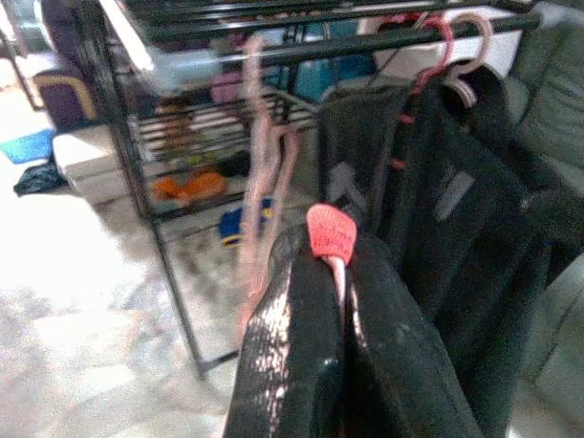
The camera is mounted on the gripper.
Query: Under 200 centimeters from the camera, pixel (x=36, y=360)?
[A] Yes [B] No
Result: A
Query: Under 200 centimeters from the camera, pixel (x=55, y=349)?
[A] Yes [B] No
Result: A
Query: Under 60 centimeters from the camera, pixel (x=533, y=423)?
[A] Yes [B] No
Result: B
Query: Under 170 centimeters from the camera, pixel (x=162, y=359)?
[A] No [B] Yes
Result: B
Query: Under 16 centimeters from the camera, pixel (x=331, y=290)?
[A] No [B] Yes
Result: B
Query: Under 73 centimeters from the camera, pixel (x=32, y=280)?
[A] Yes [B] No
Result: B
